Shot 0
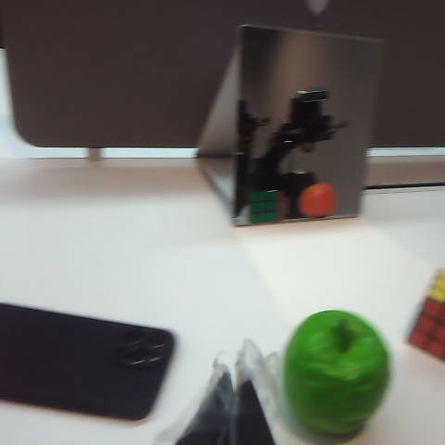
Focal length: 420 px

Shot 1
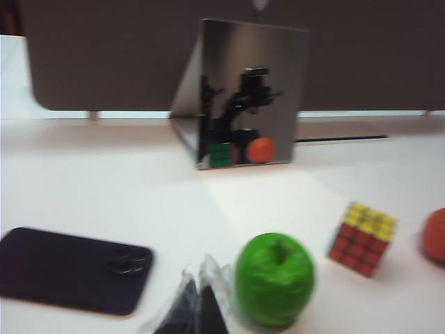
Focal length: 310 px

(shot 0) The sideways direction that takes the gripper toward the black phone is left.
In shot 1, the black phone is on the left.
